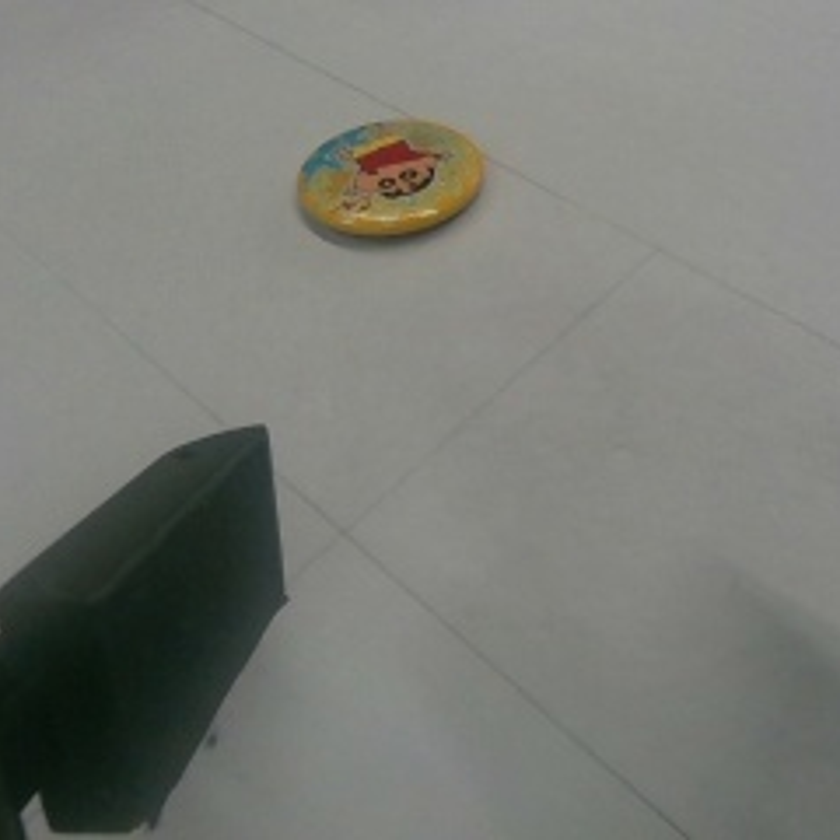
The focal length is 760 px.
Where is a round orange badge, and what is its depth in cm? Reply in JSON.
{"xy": [393, 176], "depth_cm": 17.6}
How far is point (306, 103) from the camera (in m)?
0.207
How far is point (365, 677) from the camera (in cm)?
11.8
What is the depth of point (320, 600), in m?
0.125
